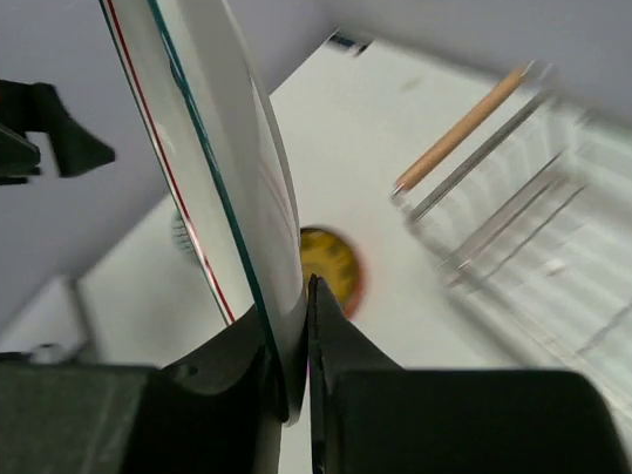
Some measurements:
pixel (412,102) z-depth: 70.5 centimeters
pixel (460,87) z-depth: 67.4 centimeters
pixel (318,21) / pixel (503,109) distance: 48.3 centimeters
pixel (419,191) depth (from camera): 61.0 centimeters
